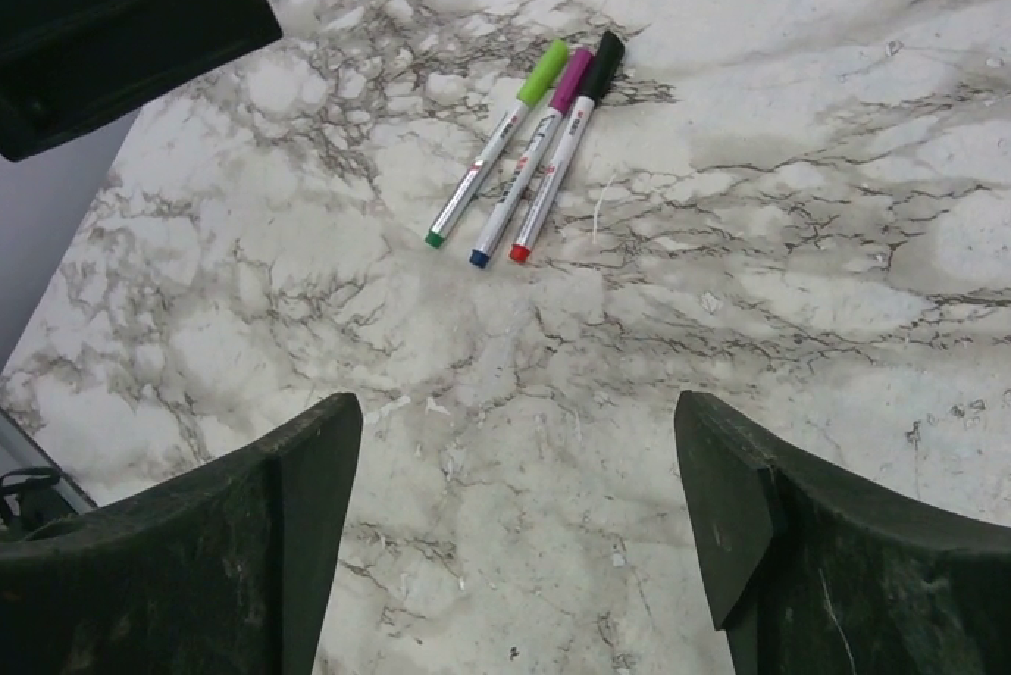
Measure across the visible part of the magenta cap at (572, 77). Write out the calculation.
True span ≈ 3.8 cm
Edge pixels: (557, 109), (586, 49)
Span in the image = √((586 - 557)² + (109 - 49)²) = 67 px
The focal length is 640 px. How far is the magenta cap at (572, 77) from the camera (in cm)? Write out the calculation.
Depth = focal length × true span / span in the image = 640 × 3.8 / 67 = 36.3 cm
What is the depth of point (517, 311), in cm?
34.3
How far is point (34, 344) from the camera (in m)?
0.573
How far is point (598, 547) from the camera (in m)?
0.285
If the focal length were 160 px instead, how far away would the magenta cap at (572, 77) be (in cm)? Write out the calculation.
Depth = focal length × true span / span in the image = 160 × 3.8 / 67 = 9.1 cm
